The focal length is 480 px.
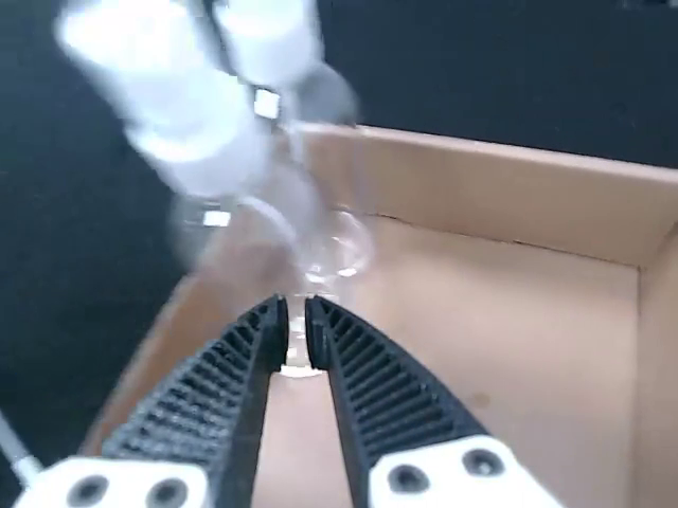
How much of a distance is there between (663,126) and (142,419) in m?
0.265

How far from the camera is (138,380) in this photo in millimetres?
159

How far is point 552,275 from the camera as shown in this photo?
204 mm

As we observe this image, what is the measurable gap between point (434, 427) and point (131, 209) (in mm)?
226

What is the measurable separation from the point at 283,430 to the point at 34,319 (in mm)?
139

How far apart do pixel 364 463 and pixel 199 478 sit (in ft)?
0.088

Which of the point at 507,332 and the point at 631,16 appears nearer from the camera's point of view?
the point at 507,332

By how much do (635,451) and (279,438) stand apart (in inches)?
4.97

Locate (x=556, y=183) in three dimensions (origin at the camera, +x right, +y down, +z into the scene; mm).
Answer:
(83, -24, 179)

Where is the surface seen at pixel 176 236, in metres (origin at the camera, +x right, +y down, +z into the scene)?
(-0.081, -0.006, 0.250)

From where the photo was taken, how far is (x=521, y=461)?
0.169m

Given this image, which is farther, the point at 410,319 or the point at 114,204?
the point at 114,204

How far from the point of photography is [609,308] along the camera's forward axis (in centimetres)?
19.4

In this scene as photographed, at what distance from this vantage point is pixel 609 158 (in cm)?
23.2

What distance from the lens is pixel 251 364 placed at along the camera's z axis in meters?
0.105

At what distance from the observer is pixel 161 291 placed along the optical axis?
0.232 meters

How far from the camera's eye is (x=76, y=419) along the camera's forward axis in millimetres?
204

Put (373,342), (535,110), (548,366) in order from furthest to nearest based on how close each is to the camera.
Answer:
(535,110)
(548,366)
(373,342)

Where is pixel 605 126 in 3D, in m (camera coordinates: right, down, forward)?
(0.137, -0.061, 0.243)

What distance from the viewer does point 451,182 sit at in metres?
0.198

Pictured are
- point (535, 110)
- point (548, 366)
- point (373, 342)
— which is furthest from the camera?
point (535, 110)

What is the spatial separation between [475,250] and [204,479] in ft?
0.553
